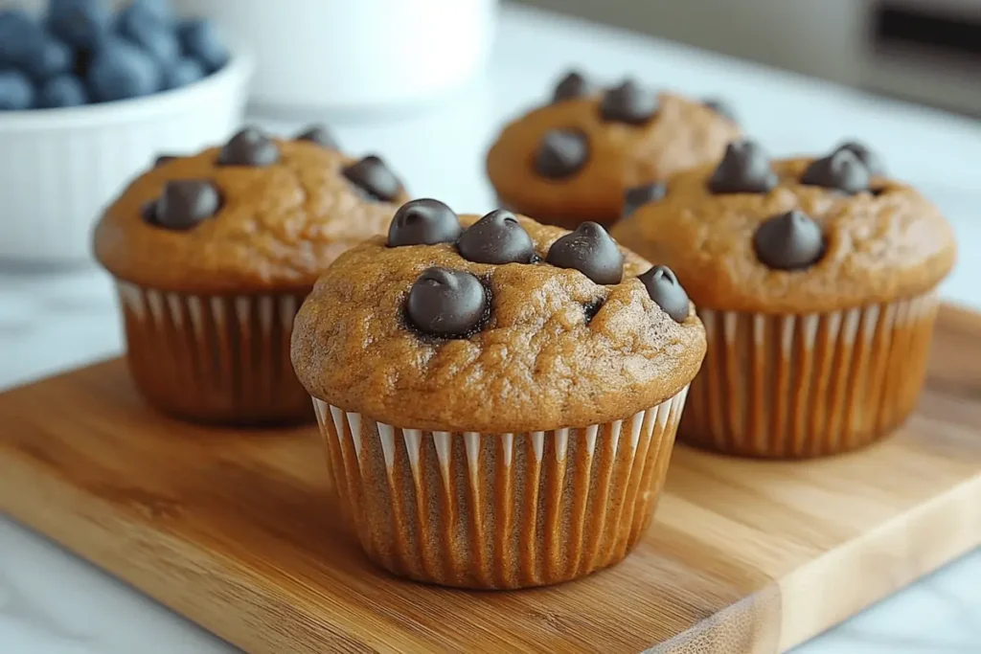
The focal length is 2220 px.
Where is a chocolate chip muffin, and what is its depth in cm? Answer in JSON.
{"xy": [495, 394], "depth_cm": 37.2}
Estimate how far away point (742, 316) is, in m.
0.435
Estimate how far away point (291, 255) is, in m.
0.443
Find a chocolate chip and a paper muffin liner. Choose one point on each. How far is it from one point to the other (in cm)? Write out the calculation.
Chocolate chip: pixel (446, 303), depth ≈ 37.5 cm
Paper muffin liner: pixel (499, 495), depth ≈ 39.0 cm
Difference across the image ≈ 3.5 cm
Depth difference = 39.0 − 37.5 = 1.5 cm
Distance = √(difference across the image² + depth difference²) = √(3.5² + 1.5²) = 3.8 cm
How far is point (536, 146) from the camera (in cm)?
50.8
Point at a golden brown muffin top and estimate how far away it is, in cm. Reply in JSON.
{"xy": [503, 338], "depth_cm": 37.7}
